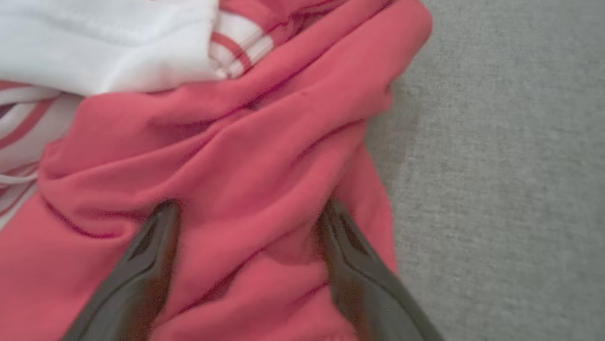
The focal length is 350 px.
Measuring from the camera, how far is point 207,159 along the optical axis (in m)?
0.09

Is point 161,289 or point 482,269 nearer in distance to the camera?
point 161,289

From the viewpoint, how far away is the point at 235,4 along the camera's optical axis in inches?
4.63

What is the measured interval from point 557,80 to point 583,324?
0.10 metres

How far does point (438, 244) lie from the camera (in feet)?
0.34

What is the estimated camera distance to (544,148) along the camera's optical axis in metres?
0.13

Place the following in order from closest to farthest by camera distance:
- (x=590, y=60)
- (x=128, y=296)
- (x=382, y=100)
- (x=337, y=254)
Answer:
1. (x=128, y=296)
2. (x=337, y=254)
3. (x=382, y=100)
4. (x=590, y=60)

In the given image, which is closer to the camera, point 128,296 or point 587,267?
point 128,296

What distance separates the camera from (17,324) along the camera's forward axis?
0.239 feet

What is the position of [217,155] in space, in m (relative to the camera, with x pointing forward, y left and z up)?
(0.093, 0.023, 0.004)

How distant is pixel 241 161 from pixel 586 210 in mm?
101

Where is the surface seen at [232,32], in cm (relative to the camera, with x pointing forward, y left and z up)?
(11.4, 2.3, 4.5)

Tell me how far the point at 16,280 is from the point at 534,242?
0.455 feet

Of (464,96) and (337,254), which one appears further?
(464,96)

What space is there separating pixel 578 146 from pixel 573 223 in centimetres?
3.3

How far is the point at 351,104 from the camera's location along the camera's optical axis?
0.10 m

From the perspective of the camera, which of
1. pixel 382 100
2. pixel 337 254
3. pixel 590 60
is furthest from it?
pixel 590 60

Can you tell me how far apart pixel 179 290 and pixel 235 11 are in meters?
0.09

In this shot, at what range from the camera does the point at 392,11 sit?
0.399 feet

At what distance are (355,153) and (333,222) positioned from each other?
0.92 inches

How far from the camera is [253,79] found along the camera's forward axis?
0.11m

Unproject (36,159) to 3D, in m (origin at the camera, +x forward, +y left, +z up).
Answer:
(0.104, 0.087, 0.004)

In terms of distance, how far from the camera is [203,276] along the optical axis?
8.1cm
